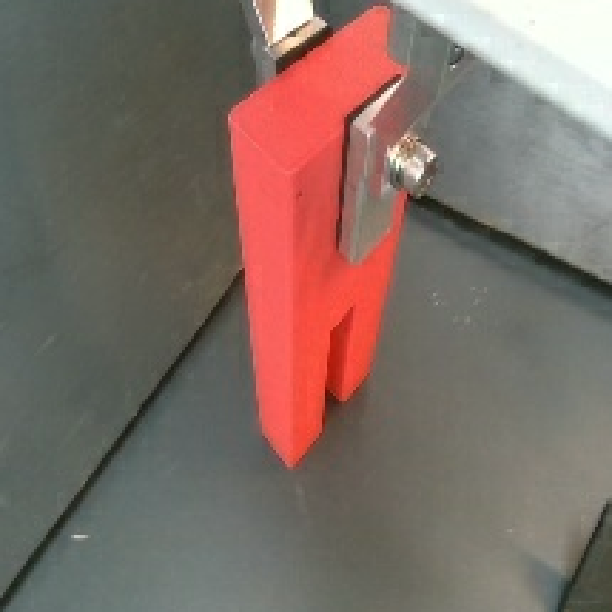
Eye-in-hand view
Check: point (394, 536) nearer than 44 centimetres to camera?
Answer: yes
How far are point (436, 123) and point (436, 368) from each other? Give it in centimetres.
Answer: roughly 13.0 centimetres
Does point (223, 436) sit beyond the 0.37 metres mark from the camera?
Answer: no
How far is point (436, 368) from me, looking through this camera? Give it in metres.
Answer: roughly 0.254 metres
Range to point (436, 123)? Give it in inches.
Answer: roughly 11.9 inches
